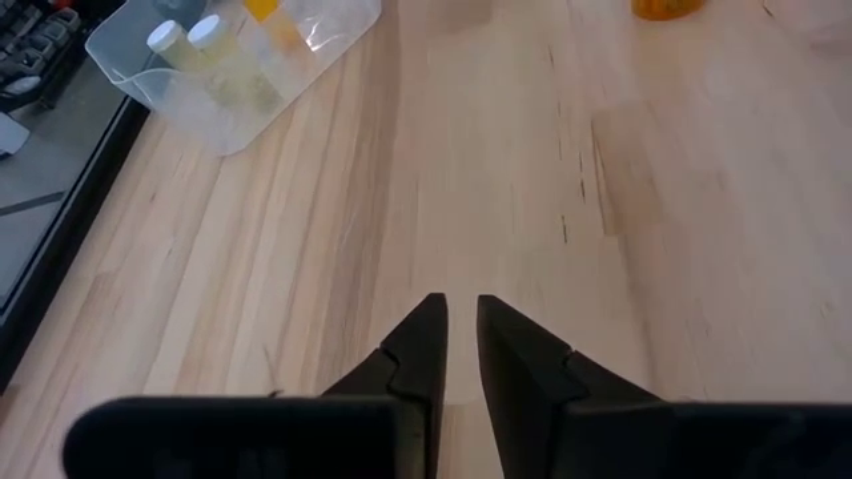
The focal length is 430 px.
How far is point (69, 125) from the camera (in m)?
2.87
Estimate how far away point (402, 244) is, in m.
0.23
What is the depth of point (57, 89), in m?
3.25
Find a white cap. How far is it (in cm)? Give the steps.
Location: (167, 32)
Edge pixels: (151, 49), (176, 24)
Apparent size = sqrt((176 - 151)^2 + (49 - 24)^2) = 35 px
Real size ≈ 2.6 cm
Depth = focal length * real size / apparent size = 430 * 2.6 / 35 = 31.9 cm
